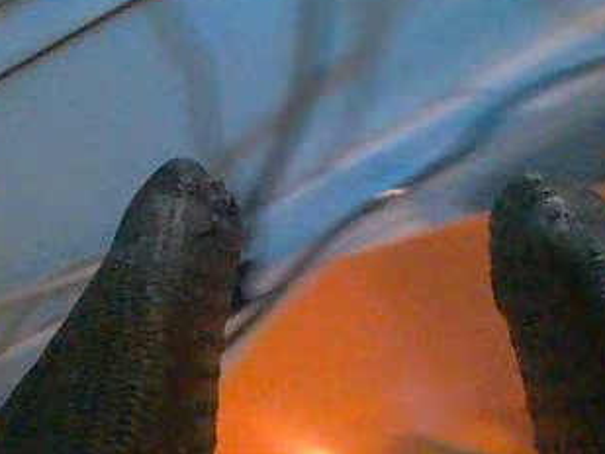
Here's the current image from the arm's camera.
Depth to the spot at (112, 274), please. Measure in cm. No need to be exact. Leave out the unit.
8

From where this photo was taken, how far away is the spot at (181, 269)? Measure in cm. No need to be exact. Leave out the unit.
8

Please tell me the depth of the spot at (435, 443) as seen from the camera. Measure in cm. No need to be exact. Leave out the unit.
27

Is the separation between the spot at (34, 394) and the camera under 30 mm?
No.

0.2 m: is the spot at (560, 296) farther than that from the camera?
No.

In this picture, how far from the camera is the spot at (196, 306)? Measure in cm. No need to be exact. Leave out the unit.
8

